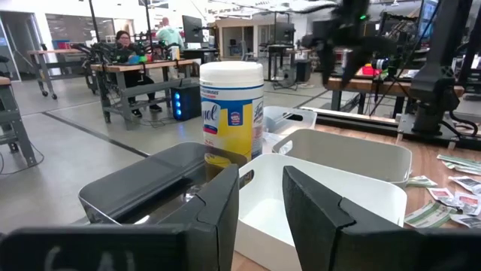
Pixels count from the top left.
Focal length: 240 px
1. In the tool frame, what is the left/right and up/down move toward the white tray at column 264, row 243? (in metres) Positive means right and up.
[0.014, -0.142]
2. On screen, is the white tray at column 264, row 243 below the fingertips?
yes
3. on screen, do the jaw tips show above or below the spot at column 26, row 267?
above
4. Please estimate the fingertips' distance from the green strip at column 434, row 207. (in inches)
15.9
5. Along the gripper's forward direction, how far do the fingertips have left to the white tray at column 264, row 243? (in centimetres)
11.2
